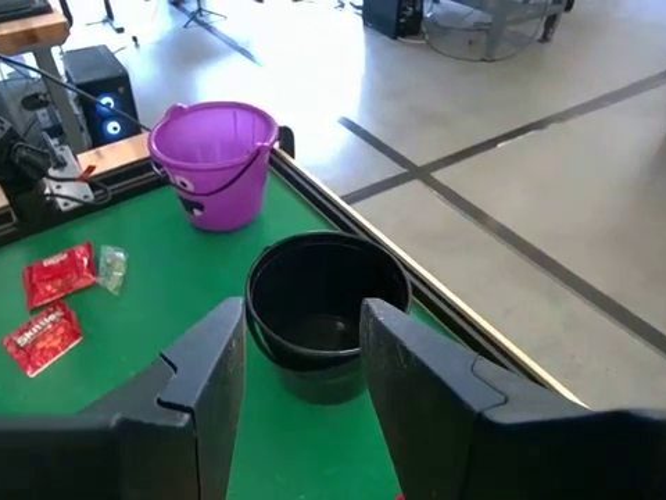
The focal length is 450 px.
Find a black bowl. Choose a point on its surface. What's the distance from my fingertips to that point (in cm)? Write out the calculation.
Where the fingertips would meet: pixel (316, 325), depth ≈ 10.9 cm
Black bowl: pixel (307, 250), depth ≈ 46.4 cm
Ahead = object depth − fingertip depth = 46.4 − 10.9 = 35.5 cm
Right of the fingertips ≈ 2.6 cm
Down from the fingertips ≈ -1.6 cm
Straight-line distance = √(ahead² + right² + down²) = √(35.5² + 2.6² + (-1.6)²) = 35.6 cm
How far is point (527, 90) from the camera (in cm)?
269.9
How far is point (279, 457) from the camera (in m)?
0.411
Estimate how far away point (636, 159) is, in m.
2.126
